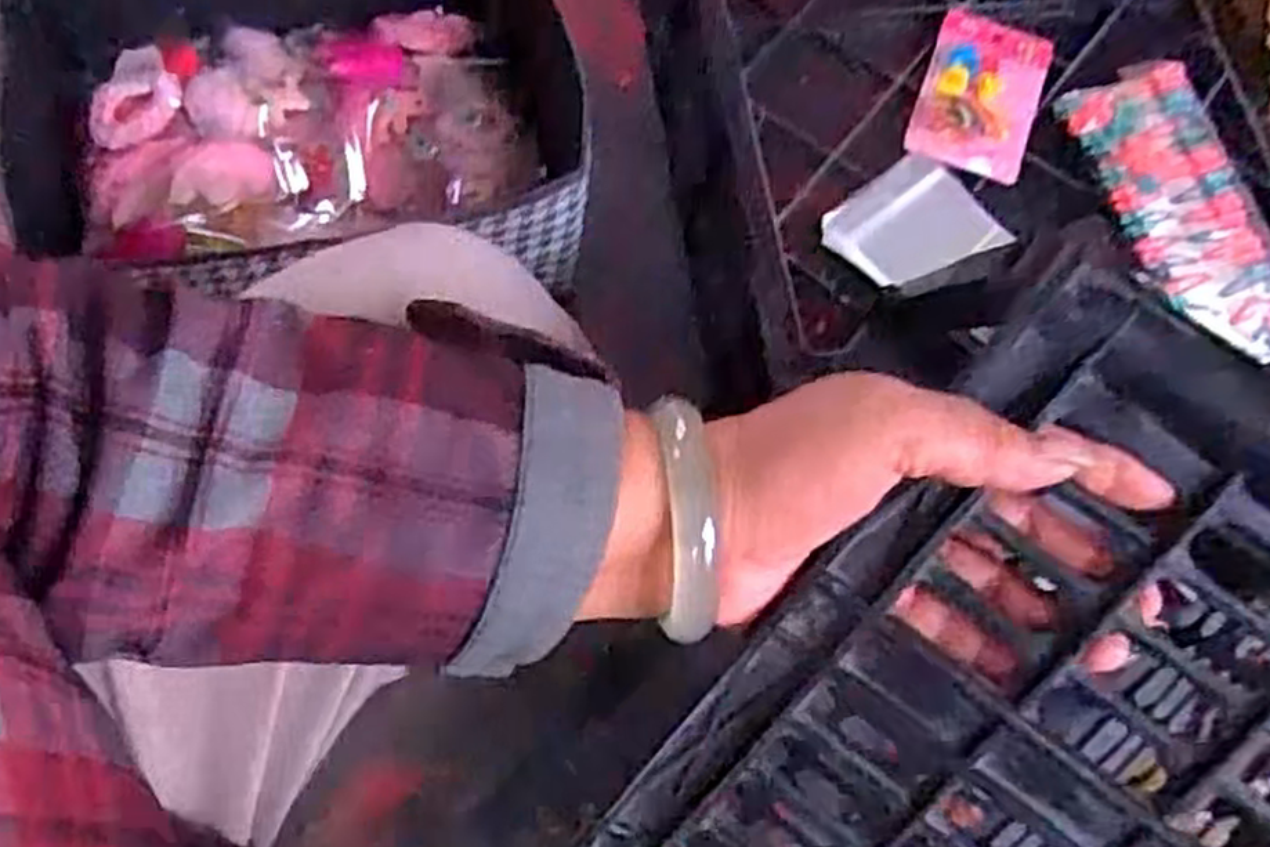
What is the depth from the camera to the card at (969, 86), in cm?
74.0
